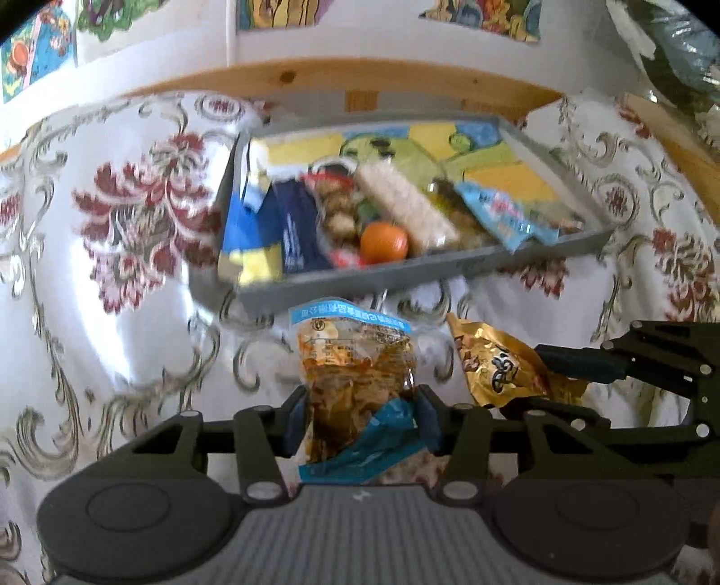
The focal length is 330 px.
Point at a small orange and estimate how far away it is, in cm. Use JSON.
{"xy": [383, 242], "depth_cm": 23.5}
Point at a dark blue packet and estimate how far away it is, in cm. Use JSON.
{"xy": [303, 254], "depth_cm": 24.2}
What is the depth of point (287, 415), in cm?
10.7
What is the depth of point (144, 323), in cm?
20.1
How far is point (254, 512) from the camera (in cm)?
5.0
